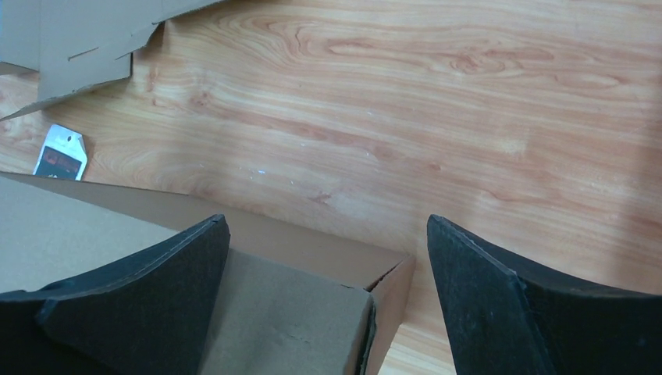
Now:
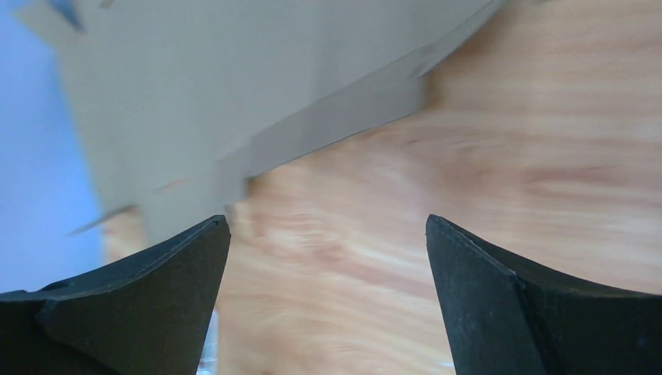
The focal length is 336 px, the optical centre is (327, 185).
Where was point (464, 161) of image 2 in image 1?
[297, 35]
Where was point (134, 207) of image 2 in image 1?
[37, 70]
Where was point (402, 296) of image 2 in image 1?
[242, 125]
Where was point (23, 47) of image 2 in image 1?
out of view
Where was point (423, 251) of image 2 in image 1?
[262, 92]
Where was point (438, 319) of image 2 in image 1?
[261, 138]
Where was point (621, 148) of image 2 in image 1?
[369, 29]
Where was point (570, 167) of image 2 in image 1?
[346, 39]
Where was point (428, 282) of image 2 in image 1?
[260, 113]
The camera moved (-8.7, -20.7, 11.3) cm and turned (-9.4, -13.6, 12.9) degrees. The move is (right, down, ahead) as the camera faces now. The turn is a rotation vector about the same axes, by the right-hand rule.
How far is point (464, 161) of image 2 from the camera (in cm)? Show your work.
In image 1: (297, 35)
Lens distortion: small
Corrected for the turn = (297, 35) rotated by (9.4, 13.6, -12.9) degrees = (335, -33)
Shift in y = -33 - 161 = -194 px
Pixels from centre = -33 - 185 = -218 px
Depth = (focal length × move down - pixels from centre × move ahead) / shift = (336 × (-20.7) - (-218) × 11.3) / (-194) = (-6955.2 - (-2463.4)) / (-194) = -4491.8 / (-194) = 23.2 cm
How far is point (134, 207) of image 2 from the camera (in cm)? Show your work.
In image 1: (37, 70)
Lens distortion: small
Corrected for the turn = (37, 70) rotated by (9.4, 13.6, -12.9) degrees = (123, 83)
Shift in y = 83 - 207 = -124 px
Pixels from centre = 83 - 185 = -102 px
Depth = (focal length × move down - pixels from centre × move ahead) / shift = (336 × (-20.7) - (-102) × 11.3) / (-124) = (-6955.2 - (-1152.6)) / (-124) = -5802.6 / (-124) = 46.8 cm
